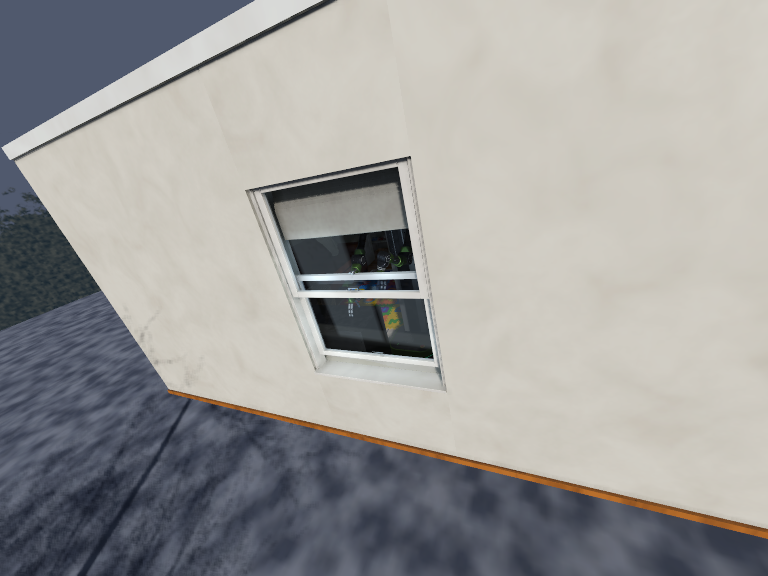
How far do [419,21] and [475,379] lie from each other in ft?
5.632

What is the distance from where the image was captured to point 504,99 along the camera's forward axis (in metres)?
1.100

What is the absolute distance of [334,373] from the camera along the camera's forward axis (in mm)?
2261

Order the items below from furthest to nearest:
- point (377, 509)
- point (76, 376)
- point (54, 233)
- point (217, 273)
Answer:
point (54, 233) → point (76, 376) → point (377, 509) → point (217, 273)

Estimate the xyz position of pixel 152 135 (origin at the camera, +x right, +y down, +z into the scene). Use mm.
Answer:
(-1427, -940, 1834)

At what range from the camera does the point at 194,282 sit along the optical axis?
2.400 meters

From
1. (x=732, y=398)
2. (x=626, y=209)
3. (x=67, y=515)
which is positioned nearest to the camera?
(x=626, y=209)

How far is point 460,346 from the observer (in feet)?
5.579

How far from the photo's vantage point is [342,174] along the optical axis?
151.3cm

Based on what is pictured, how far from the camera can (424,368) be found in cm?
211.1

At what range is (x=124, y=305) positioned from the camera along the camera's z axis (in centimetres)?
306.5

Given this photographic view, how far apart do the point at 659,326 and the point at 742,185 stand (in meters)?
0.576

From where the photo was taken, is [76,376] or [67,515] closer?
[67,515]

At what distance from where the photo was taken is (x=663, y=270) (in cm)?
116.2

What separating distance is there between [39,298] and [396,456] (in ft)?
95.633

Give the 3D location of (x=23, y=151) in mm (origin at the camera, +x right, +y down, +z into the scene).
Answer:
(-2922, -1106, 2412)

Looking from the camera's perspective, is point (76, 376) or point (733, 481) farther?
point (76, 376)

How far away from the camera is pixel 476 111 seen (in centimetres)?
115.0

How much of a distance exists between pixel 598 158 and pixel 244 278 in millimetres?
2112

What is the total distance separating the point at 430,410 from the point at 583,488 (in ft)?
3.319

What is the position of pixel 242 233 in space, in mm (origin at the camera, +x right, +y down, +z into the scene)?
(-921, -355, 1937)

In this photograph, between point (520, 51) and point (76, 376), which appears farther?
point (76, 376)

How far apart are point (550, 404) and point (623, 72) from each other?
1.518 m
